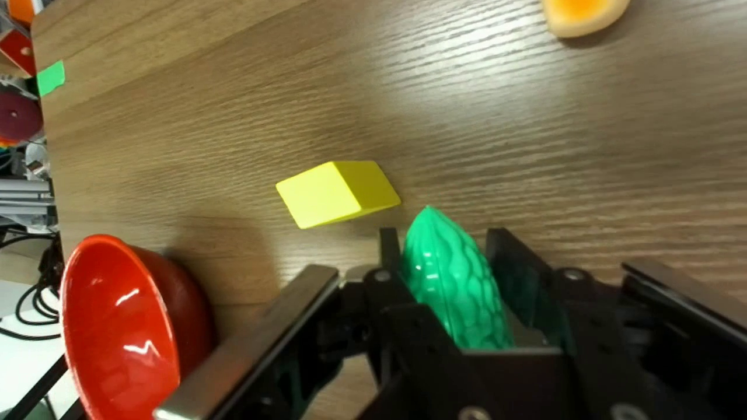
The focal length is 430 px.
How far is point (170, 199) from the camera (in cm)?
34.1
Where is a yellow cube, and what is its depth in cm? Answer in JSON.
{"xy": [338, 195], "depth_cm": 20.2}
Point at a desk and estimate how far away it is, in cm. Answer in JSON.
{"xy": [203, 110], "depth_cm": 31.1}
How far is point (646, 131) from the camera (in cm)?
17.4
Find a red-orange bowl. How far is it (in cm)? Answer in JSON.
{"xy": [126, 332], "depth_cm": 36.6}
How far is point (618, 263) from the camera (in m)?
0.18
